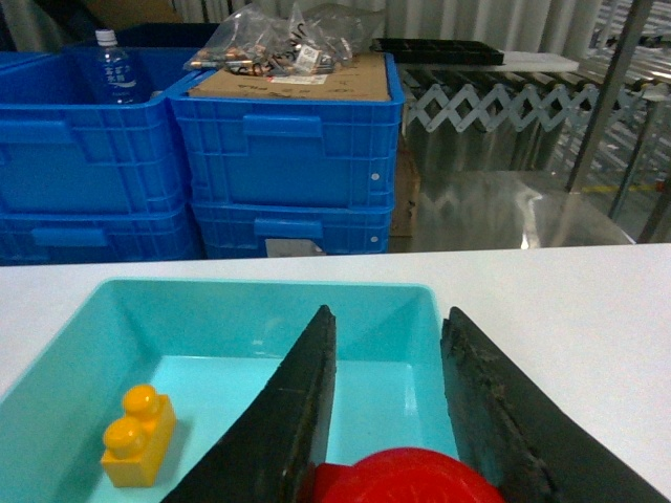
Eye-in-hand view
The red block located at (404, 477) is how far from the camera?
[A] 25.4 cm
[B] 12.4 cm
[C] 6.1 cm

[C]

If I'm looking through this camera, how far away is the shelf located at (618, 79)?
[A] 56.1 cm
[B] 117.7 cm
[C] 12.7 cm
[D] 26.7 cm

[B]

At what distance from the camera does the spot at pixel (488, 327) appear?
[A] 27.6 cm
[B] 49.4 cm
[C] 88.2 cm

[B]

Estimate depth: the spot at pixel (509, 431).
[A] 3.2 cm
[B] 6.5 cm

[B]

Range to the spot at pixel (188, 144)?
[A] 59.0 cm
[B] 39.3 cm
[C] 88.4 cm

[A]

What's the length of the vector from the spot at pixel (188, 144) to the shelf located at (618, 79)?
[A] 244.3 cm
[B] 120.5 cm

[B]

